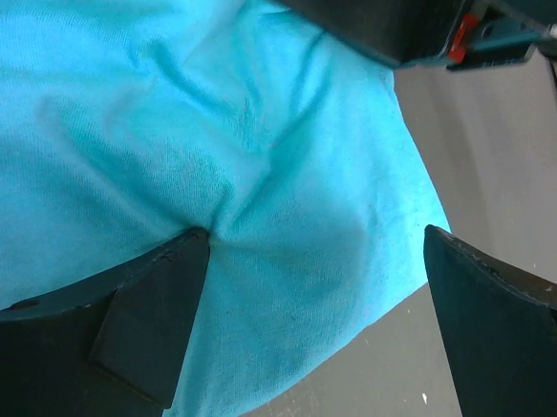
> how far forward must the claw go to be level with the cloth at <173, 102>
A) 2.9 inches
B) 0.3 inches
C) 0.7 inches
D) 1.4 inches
D
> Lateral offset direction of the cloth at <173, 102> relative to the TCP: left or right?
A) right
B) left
B
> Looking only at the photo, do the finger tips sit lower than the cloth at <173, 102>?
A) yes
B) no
A
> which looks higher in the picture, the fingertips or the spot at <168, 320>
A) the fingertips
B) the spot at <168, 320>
A
